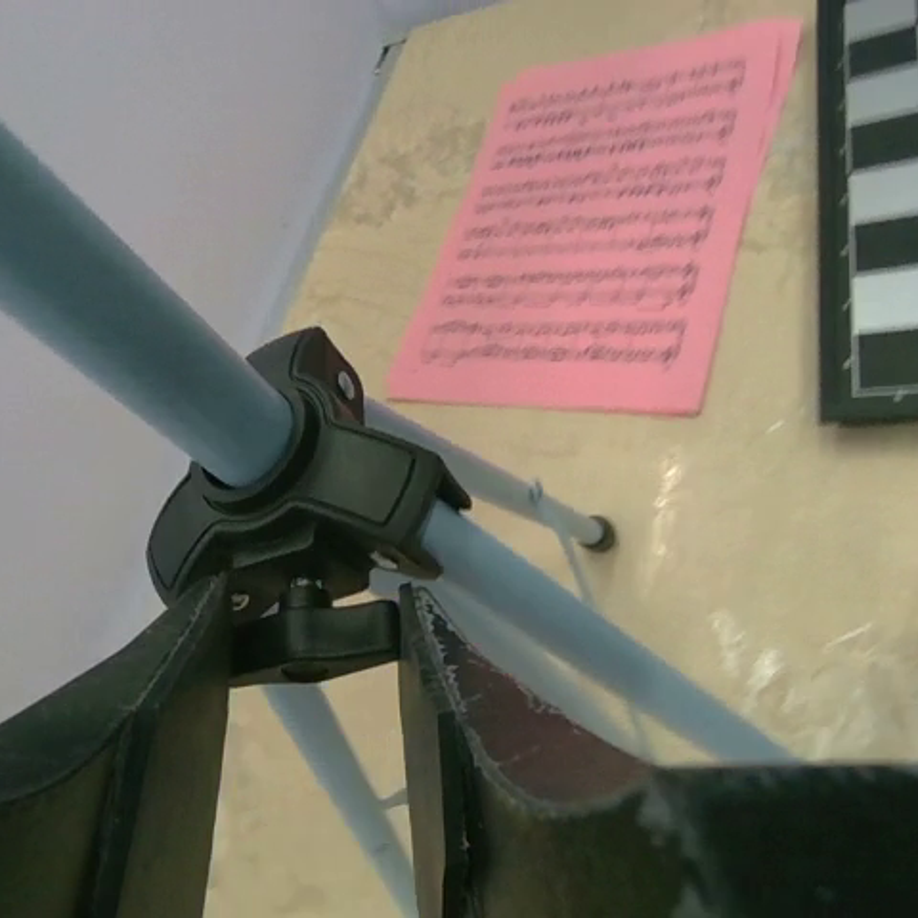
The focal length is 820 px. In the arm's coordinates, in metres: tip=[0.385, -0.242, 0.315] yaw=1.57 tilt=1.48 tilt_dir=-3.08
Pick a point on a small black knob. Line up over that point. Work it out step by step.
Small black knob: pixel (308, 630)
Spot straight below the gripper: (312, 601)
Offset right in the picture: about 0.000 m
Offset up in the picture: about -0.005 m
Picture right, in the arm's axes = (cos(yaw), sin(yaw)) = (cos(1.57), sin(1.57)) = (0.001, 1.000)
Picture up, in the arm's axes = (-sin(yaw), cos(yaw)) = (-1.000, 0.001)
Move = offset right * picture right + offset up * picture up = 0.000 * (0.001, 1.000) + (-0.005) * (-1.000, 0.001) = (0.005, 0.000) m
New position = tip + move = (0.385, -0.242) + (0.005, 0.000) = (0.390, -0.242) m
Length of the move = sqrt(0.005^2 + 0.000^2) = 0.005 m
Already lined up (within 0.02 m)? 0.005 < 0.02, so yes
